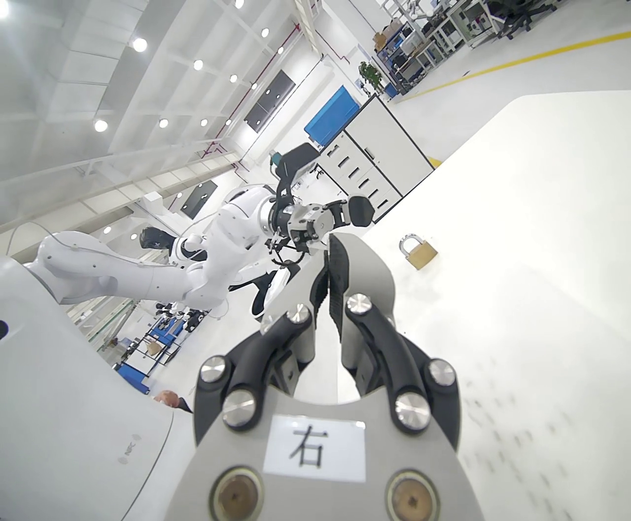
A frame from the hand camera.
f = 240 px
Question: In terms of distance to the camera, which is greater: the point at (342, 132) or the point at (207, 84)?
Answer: the point at (207, 84)

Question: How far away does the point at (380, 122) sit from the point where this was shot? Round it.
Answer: about 2.0 metres

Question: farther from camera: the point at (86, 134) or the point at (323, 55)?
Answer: the point at (323, 55)

